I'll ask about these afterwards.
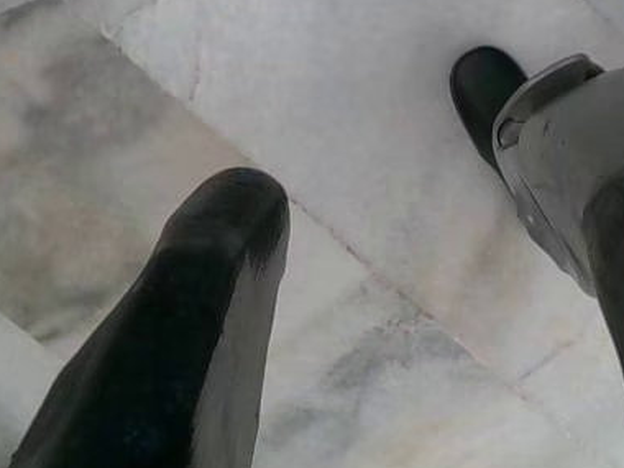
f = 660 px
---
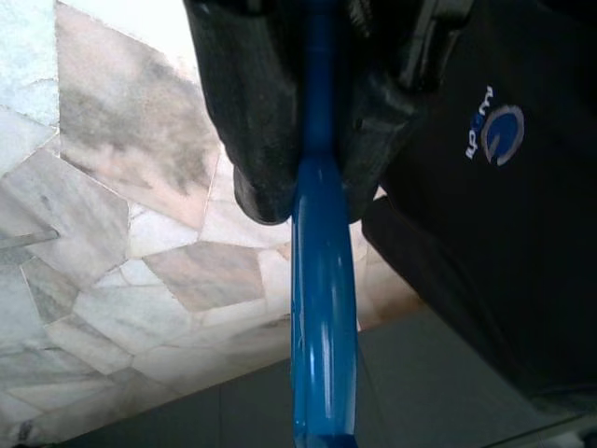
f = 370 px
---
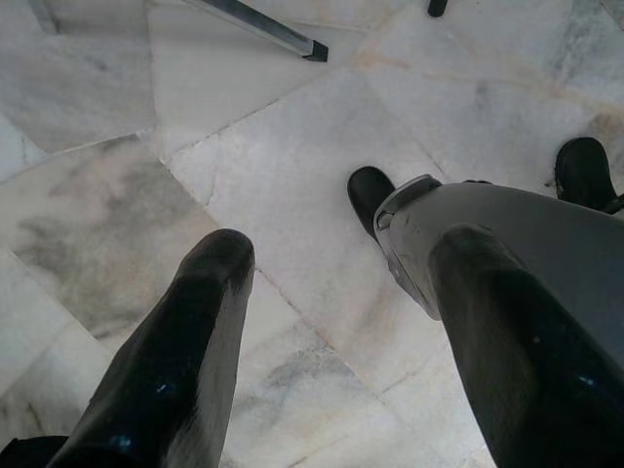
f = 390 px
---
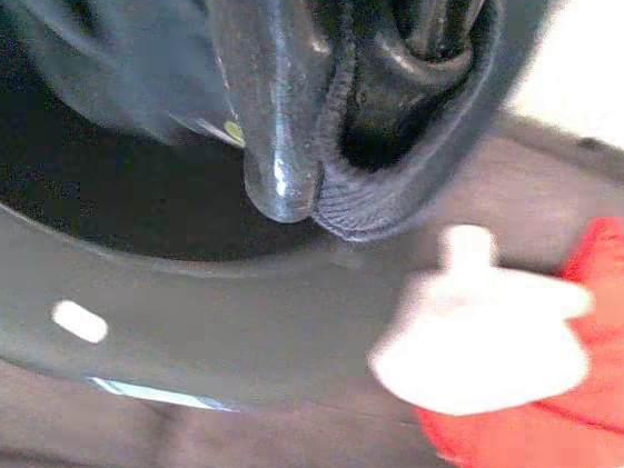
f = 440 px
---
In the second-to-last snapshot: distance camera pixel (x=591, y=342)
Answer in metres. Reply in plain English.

Close to 0.060 metres.

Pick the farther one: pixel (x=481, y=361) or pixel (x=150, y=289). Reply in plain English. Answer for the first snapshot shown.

The more distant is pixel (x=481, y=361).

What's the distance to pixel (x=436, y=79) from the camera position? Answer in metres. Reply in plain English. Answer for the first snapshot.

0.565 metres from the camera.

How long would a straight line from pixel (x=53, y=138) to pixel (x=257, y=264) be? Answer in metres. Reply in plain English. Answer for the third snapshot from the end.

0.545 metres

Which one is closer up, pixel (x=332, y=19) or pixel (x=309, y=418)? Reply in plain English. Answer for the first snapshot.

Going with pixel (x=332, y=19).

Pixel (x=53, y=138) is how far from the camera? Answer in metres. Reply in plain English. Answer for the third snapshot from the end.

Close to 0.729 metres.

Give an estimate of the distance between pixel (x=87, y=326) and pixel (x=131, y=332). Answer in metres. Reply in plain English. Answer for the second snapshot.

approx 0.118 metres

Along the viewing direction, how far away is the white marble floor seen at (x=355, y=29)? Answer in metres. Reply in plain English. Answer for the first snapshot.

Its depth is about 0.561 metres.

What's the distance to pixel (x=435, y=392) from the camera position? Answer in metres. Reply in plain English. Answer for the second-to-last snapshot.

About 0.625 metres.

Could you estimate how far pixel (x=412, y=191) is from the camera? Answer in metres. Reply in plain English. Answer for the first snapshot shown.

That's 0.598 metres.

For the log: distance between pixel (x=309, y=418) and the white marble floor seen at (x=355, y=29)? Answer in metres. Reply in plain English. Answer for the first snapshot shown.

Best guess: 0.388 metres.

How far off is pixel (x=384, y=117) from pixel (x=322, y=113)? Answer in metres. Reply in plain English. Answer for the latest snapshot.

Estimated: 0.009 metres.

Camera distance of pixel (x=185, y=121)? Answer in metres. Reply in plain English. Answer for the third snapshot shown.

Around 0.582 metres.

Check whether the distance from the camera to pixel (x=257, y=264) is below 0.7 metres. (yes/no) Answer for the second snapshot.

no

